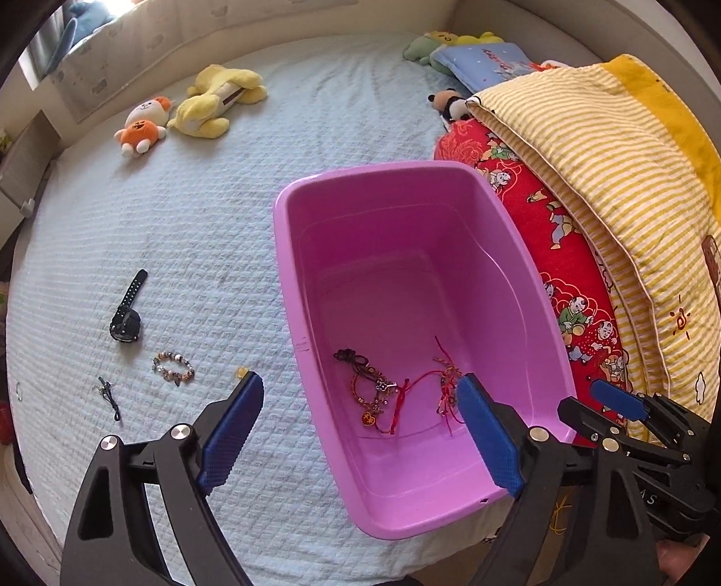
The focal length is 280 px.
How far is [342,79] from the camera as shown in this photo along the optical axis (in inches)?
25.20

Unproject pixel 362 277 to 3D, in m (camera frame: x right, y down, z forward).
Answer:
(0.003, -0.025, 0.445)

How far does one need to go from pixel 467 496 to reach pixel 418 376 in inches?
8.56

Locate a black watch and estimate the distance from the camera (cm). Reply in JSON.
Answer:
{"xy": [128, 315], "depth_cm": 35.1}

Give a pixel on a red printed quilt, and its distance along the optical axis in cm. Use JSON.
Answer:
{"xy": [534, 215], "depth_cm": 30.0}

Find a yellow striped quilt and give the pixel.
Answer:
(612, 155)

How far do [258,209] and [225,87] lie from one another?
392 millimetres

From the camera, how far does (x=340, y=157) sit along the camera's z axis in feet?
1.728

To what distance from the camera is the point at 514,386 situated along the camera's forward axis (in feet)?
1.033

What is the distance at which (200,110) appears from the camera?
452 mm

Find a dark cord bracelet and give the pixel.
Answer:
[356, 361]

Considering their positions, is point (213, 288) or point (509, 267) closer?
point (509, 267)

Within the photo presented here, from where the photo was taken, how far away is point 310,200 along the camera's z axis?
29.0 cm

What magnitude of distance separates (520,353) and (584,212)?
19.0 cm

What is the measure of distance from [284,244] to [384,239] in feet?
0.659

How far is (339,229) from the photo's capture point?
0.359 m

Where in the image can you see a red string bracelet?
[446,388]

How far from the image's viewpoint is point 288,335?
1.319ft

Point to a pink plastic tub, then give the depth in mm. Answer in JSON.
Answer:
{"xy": [288, 269], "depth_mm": 240}

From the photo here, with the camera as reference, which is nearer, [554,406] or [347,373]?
[554,406]

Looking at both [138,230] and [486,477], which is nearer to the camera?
[486,477]

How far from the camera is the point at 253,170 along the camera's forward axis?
50.2 cm

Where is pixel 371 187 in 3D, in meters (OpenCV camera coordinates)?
(0.012, -0.122, 0.307)
